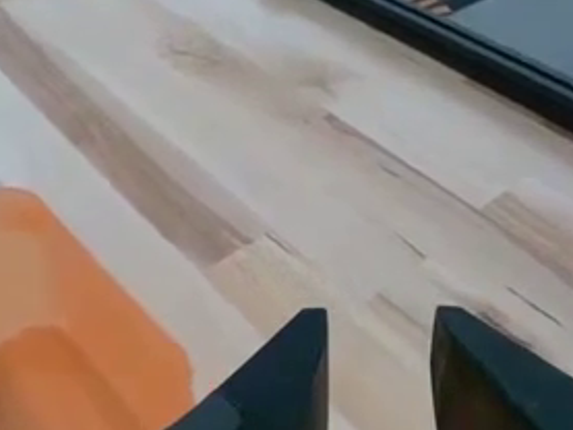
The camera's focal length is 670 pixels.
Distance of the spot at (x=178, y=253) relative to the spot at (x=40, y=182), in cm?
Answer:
9.5
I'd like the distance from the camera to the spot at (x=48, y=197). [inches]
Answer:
14.0
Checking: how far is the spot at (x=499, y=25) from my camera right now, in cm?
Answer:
230.2
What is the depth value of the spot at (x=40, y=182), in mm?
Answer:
365
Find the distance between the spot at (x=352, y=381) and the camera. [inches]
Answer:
10.6
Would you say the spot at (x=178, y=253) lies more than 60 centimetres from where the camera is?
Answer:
Nope
